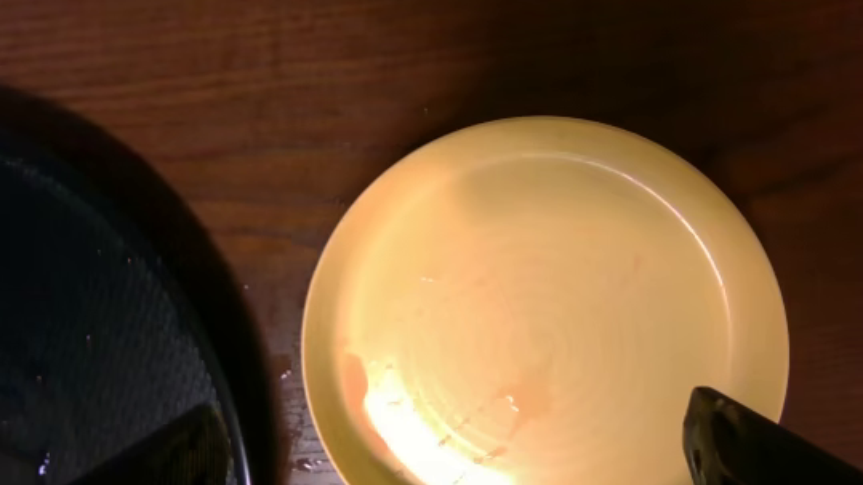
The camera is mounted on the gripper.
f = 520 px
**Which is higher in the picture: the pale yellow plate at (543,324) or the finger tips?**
the pale yellow plate at (543,324)

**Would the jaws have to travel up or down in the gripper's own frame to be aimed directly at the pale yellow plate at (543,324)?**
down

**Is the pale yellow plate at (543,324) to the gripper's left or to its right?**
right

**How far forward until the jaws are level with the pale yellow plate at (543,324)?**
0.120 m

